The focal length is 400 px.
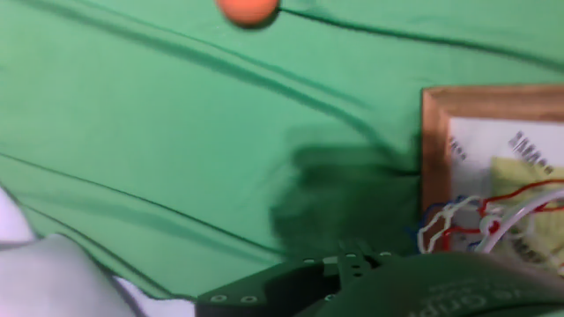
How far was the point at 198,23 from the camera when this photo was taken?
1.234 ft

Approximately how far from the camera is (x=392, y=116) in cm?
40.8

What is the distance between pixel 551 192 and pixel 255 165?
10.23 inches

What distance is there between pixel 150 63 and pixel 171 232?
168 mm

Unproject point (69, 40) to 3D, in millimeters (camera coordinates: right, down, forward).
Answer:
(-202, -111, 369)

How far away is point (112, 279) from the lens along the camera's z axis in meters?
0.403

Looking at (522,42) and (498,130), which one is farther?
(522,42)

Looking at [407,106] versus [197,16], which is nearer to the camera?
[197,16]

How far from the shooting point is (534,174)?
317mm

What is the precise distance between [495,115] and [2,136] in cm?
45.0

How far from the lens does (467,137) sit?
371 mm

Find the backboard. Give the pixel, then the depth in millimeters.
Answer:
(493,176), 351 millimeters

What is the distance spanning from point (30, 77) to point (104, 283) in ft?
0.671

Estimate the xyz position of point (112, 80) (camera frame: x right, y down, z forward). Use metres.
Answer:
(-0.166, -0.075, 0.379)

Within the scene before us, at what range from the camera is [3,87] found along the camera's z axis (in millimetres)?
373

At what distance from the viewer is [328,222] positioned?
1.380 feet

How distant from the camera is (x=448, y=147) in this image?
1.281 feet

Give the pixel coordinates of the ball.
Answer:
[248, 11]

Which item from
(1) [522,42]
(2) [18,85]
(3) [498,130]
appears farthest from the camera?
(1) [522,42]
